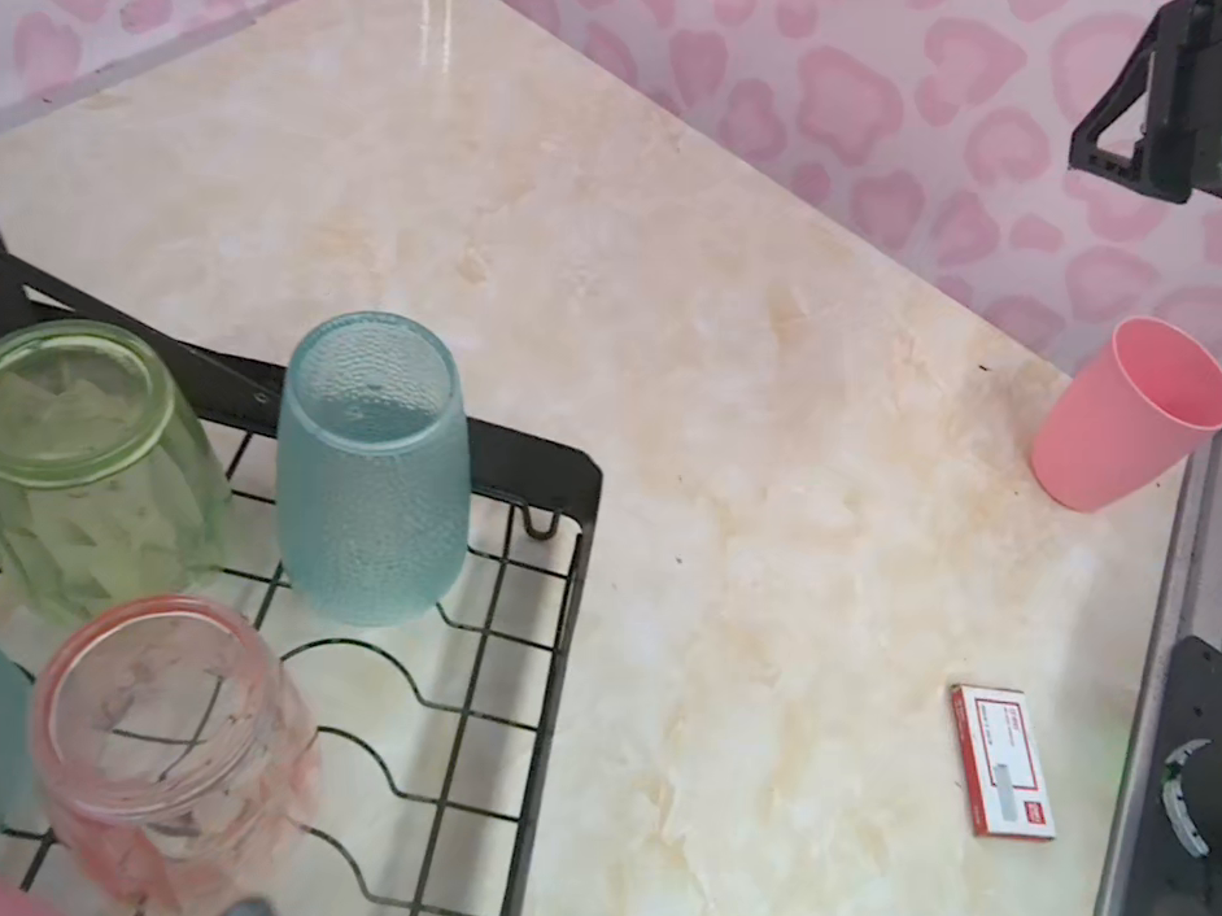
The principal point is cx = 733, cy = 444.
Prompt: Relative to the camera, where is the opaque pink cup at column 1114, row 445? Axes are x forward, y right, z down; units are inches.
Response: [20.5, 9.5, -0.1]

